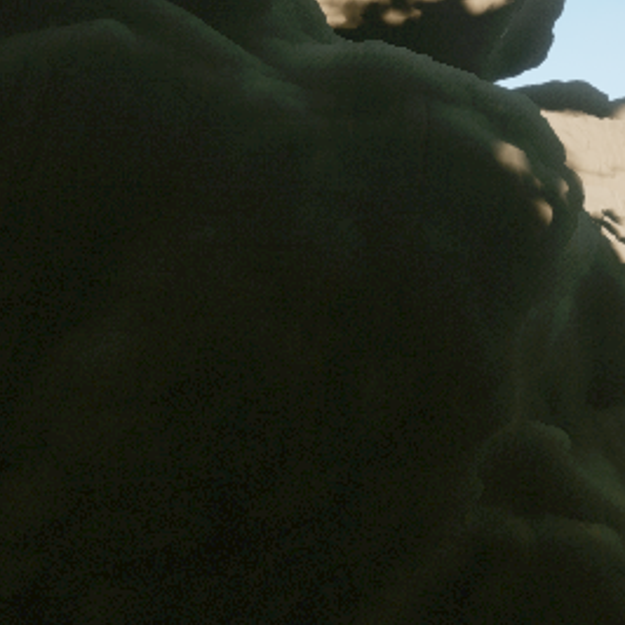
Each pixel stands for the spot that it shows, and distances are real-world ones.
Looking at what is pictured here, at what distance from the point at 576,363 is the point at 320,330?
21.1 m

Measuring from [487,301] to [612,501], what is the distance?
1267 cm

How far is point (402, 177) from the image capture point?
74.9ft

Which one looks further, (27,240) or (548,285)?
(548,285)

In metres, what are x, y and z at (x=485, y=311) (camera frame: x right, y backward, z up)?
(4.92, -21.66, 0.17)

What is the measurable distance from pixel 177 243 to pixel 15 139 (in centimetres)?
611

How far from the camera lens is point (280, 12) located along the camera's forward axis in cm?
3732

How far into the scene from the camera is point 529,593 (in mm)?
27268

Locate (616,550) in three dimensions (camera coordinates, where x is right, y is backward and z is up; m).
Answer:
(10.50, -27.41, -8.00)

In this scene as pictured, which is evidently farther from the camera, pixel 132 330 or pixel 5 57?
pixel 5 57

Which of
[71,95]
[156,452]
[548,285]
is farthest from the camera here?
[548,285]

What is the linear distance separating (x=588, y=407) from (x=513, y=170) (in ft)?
67.3

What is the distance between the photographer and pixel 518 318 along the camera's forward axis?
22596mm

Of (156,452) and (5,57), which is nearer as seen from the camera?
(156,452)

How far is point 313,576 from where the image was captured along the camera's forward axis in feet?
72.3

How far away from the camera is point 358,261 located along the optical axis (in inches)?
826

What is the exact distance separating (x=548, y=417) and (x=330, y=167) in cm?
1818

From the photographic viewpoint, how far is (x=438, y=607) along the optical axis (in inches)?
1087

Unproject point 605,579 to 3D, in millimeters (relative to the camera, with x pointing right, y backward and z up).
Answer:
(9855, -26888, -8753)

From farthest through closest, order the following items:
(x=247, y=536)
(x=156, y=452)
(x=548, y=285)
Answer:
1. (x=548, y=285)
2. (x=247, y=536)
3. (x=156, y=452)

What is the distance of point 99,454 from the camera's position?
62.3ft

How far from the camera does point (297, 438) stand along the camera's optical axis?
776 inches

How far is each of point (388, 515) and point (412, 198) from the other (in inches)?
353
